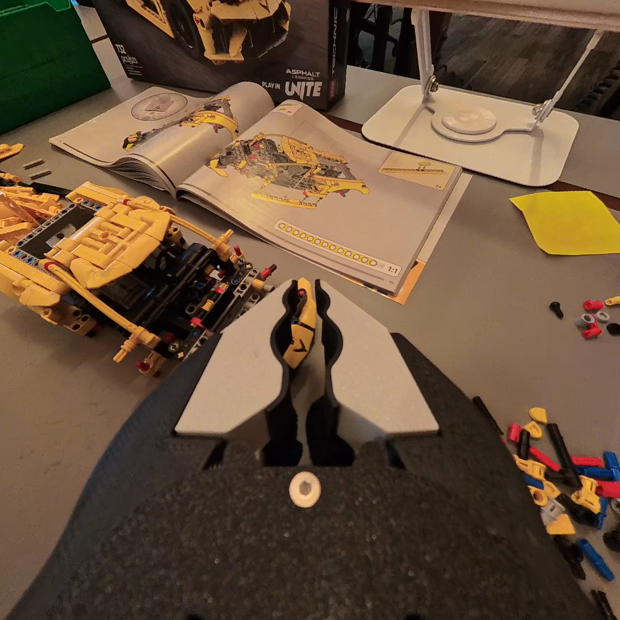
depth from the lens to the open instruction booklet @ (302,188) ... 28.0 centimetres
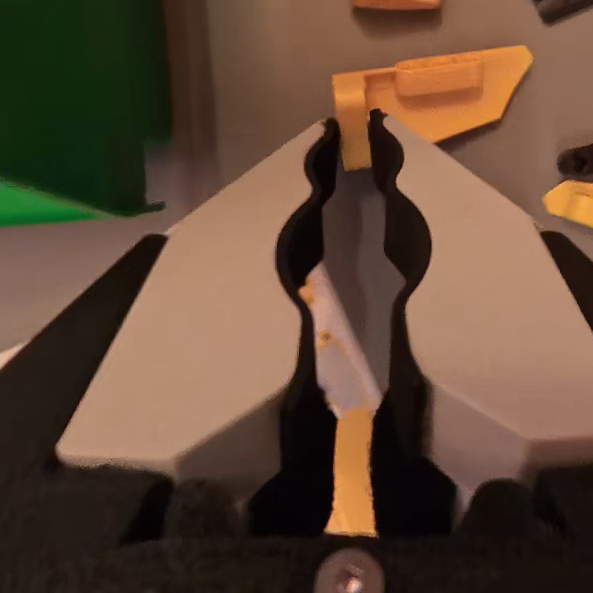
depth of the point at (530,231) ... 9.2 centimetres
